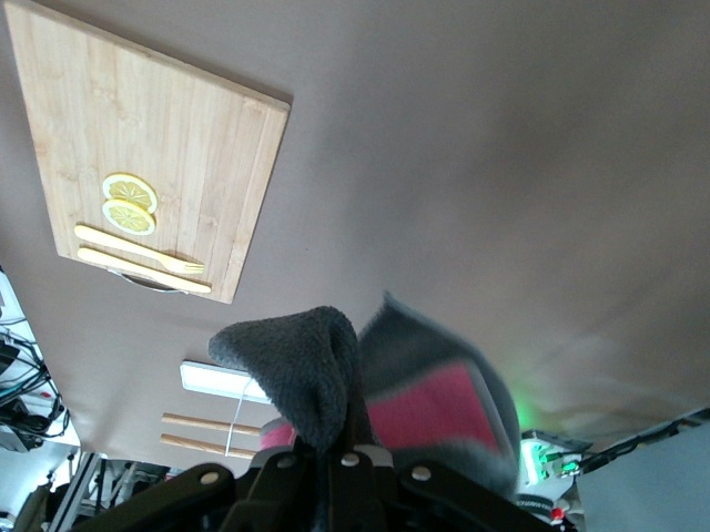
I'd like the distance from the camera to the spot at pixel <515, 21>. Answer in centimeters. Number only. 34.0
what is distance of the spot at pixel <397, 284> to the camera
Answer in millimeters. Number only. 593
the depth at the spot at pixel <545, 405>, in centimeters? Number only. 83.5
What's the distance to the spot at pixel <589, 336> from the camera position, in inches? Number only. 25.6
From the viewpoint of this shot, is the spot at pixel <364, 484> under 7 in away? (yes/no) yes
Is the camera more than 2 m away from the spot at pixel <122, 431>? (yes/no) no
